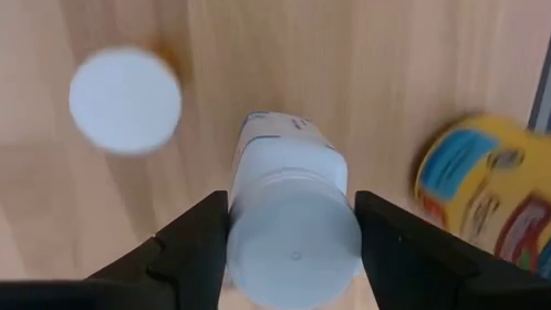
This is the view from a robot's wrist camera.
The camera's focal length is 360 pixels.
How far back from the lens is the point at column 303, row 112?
190mm.

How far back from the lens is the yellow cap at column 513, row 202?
150mm.

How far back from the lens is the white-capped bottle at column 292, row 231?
95mm.

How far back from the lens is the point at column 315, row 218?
95mm.

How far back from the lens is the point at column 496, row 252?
152mm.

